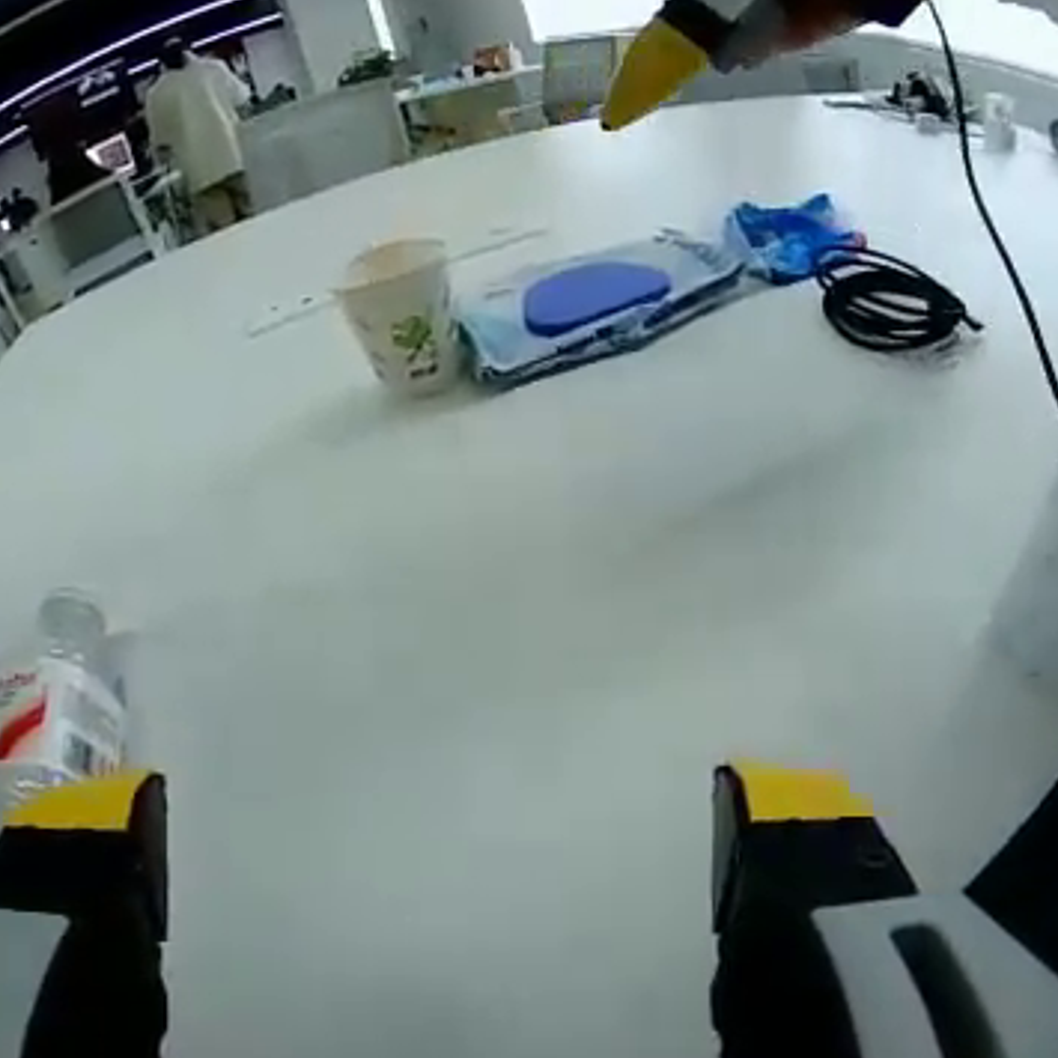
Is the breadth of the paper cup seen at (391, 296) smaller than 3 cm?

No

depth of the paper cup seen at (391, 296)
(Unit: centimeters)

32.8 cm

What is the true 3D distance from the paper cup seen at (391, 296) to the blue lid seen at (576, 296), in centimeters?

13.9 cm

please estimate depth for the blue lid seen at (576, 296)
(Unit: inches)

15.7 in

